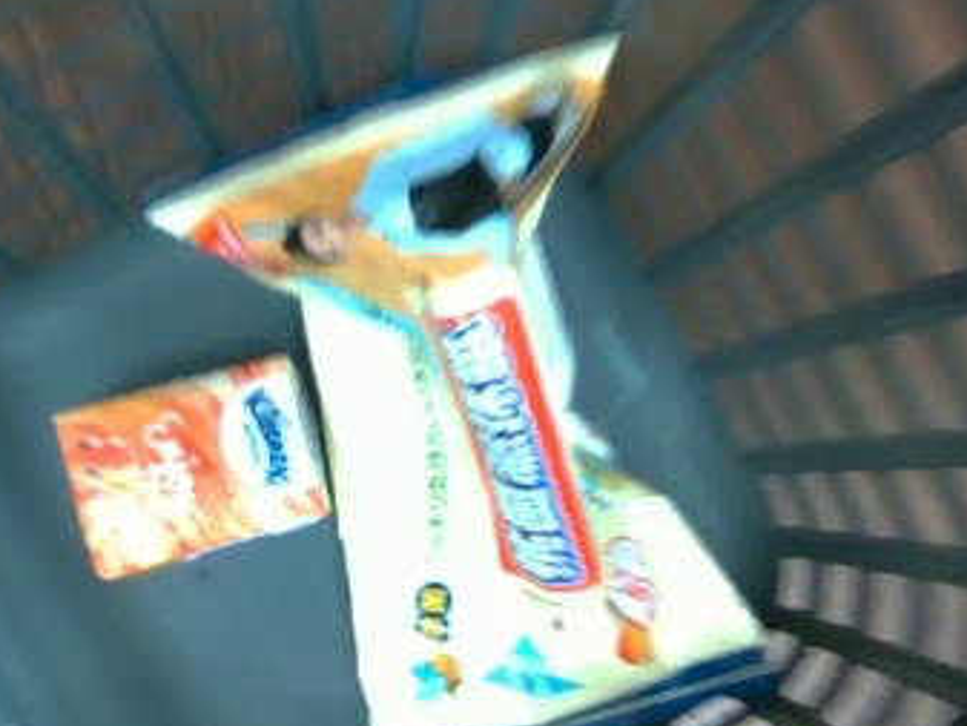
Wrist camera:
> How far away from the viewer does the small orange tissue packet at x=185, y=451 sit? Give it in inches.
11.3 inches
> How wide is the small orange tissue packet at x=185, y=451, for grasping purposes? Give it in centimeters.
5.2 centimeters
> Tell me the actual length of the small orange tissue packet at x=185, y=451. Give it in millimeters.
75 millimeters
